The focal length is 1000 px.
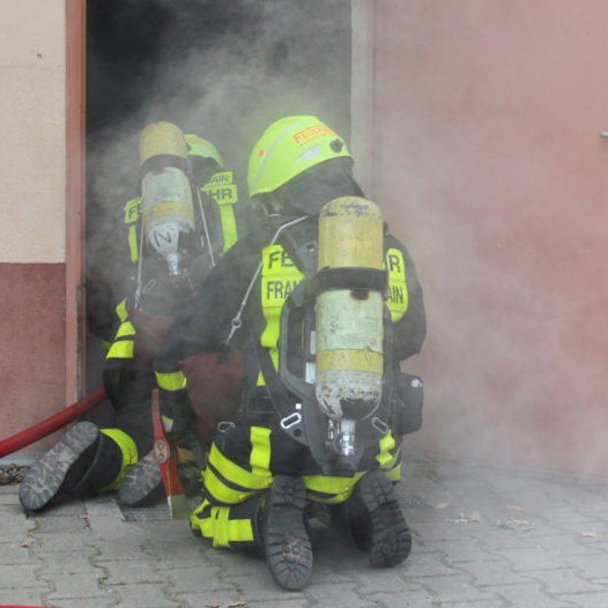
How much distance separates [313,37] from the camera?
564 centimetres

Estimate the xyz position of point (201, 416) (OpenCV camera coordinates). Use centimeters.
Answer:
(-36, 40, 352)

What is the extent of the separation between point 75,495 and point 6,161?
60.5 inches

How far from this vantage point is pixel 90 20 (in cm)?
617

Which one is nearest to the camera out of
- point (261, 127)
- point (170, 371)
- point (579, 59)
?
point (170, 371)

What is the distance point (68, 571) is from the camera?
3.23 metres

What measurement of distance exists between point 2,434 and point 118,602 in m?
1.77

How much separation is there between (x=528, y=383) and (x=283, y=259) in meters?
1.76

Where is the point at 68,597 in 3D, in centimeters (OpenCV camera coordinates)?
(-70, 87, 298)

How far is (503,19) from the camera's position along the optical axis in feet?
14.7

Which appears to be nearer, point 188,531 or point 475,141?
point 188,531

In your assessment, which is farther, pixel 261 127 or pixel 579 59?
pixel 261 127

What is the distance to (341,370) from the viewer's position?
2.86 meters

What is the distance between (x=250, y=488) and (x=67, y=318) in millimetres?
1574

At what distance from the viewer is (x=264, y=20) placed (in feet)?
19.3

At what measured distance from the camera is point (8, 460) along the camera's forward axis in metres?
4.54

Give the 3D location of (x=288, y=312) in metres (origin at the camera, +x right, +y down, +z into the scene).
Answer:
(-0.05, 0.03, 3.18)

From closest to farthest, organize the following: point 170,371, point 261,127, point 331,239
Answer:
point 331,239 → point 170,371 → point 261,127

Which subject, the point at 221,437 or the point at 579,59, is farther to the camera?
the point at 579,59

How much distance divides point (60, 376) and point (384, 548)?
1.94 metres

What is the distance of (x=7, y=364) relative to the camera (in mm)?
4504

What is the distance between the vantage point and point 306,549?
312cm

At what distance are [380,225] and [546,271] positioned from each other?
1667 millimetres
